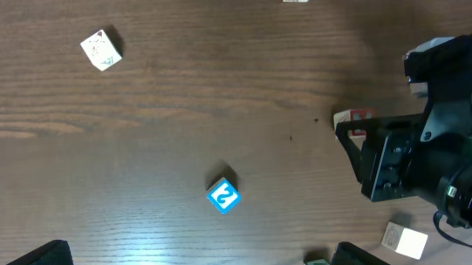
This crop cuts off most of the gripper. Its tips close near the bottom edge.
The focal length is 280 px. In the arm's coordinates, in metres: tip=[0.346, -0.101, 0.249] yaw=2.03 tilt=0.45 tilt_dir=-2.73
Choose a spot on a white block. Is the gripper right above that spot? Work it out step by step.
White block: pixel (404, 240)
Where the gripper would land: (193, 181)
Error right in the picture ≈ 0.247 m
Error up in the picture ≈ -0.064 m
Picture right, in the arm's axes = (cos(yaw), sin(yaw)) = (cos(2.03), sin(2.03)) = (-0.443, 0.896)
Picture up, in the arm's axes = (-sin(yaw), cos(yaw)) = (-0.896, -0.443)
Move = error right × picture right + error up × picture up = 0.247 × (-0.443, 0.896) + (-0.064) × (-0.896, -0.443) = (-0.052, 0.250) m
New position = tip + move = (0.346, -0.101) + (-0.052, 0.250) = (0.294, 0.149) m
Distance to move = √((-0.052)² + 0.250²) = 0.255 m
Lined up (within 0.02 m)? 0.255 ≥ 0.02, so no
